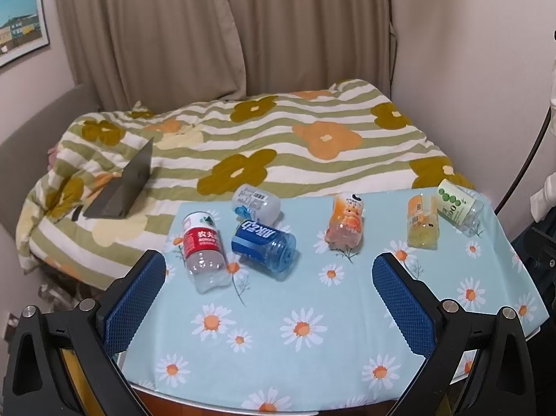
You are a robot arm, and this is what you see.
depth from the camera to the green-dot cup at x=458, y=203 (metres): 0.363
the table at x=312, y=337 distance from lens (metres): 0.286
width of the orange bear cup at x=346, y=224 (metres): 0.056
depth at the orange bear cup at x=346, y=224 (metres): 0.363
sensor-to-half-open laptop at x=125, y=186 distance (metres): 0.722
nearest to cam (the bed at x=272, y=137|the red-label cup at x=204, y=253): red-label cup
